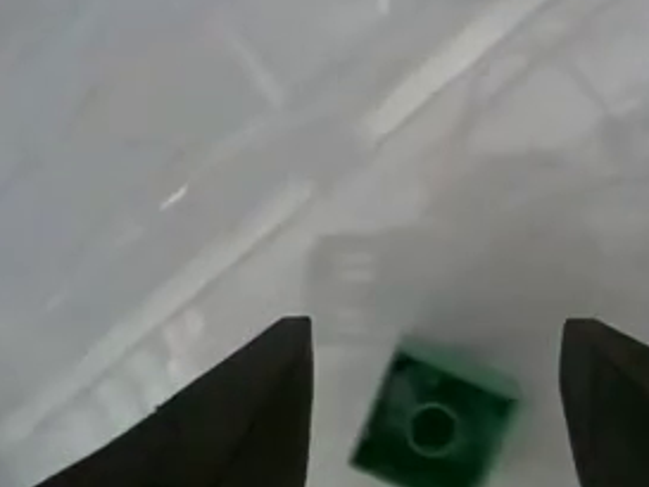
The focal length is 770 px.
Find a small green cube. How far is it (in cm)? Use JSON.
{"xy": [445, 405], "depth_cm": 18.7}
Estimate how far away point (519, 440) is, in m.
0.201
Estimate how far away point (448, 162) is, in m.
0.202
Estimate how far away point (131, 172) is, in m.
0.218
